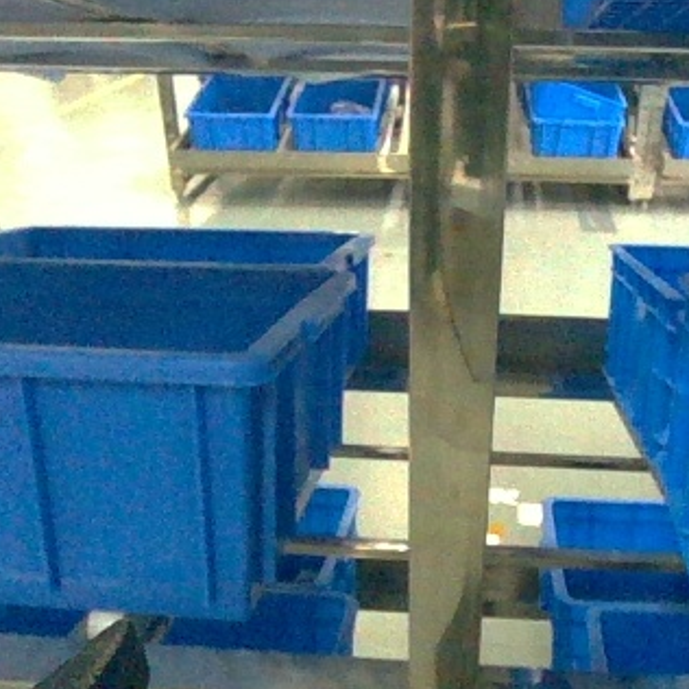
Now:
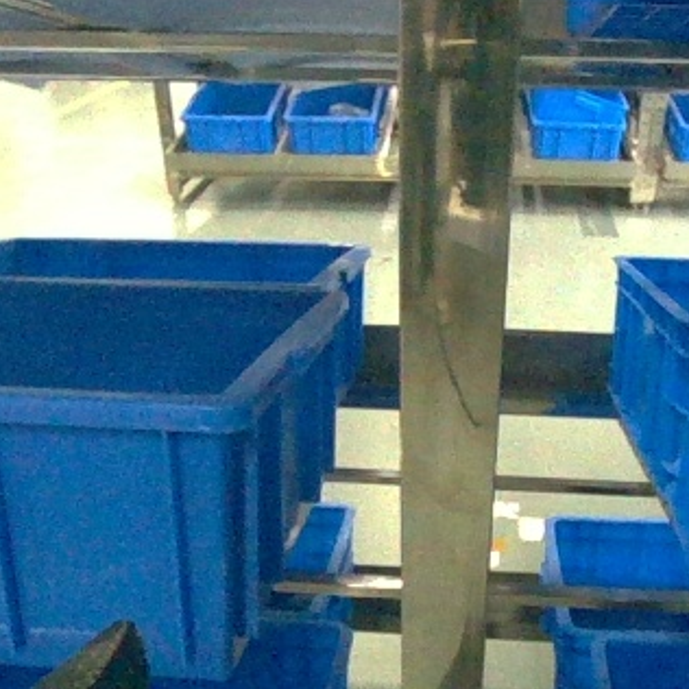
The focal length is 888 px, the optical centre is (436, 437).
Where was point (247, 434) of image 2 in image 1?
[266, 392]
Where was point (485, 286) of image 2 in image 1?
[484, 247]
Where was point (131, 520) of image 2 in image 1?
[160, 469]
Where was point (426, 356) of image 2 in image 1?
[432, 306]
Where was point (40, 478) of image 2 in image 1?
[77, 431]
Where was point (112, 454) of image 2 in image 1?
[143, 408]
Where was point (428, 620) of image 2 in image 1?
[433, 553]
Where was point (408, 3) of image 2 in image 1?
out of view
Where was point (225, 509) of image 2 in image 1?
[246, 459]
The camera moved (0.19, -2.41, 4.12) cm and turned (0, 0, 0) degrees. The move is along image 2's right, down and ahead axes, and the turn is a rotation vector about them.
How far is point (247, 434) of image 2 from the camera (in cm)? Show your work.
In image 1: (266, 392)
Lens distortion: small
Without the rotation = (266, 392) rotated by (0, 0, 0) degrees = (266, 392)
Parallax in y = 392 − 434 = -42 px
Pixels from centre = 392 − 437 = -45 px
Depth = (focal length × move down − pixels from centre × move ahead) / parallax = (888 × (-2.41) − (-45) × 4.12) / (-42) = (-2140.08 − (-185.4)) / (-42) = -1954.68 / (-42) = 46.5 cm
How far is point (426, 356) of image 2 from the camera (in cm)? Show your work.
In image 1: (432, 306)
Lens distortion: small
Without the rotation = (432, 306) rotated by (0, 0, 0) degrees = (432, 306)
Parallax in y = 306 − 356 = -50 px
Pixels from centre = 306 − 437 = -131 px
Depth = (focal length × move down − pixels from centre × move ahead) / parallax = (888 × (-2.41) − (-131) × 4.12) / (-50) = (-2140.08 − (-539.72)) / (-50) = -1600.36 / (-50) = 32.0 cm
